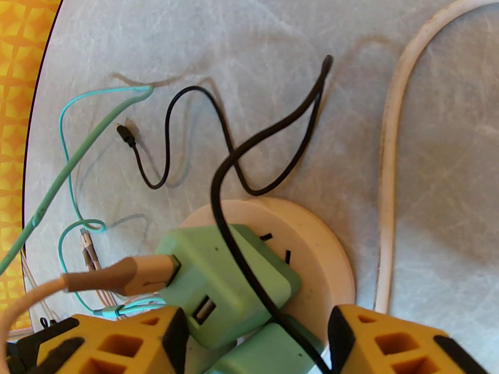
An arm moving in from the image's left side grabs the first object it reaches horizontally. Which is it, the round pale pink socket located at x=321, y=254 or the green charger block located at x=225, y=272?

the green charger block

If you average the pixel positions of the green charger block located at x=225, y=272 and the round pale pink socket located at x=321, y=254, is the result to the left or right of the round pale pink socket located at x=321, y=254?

left

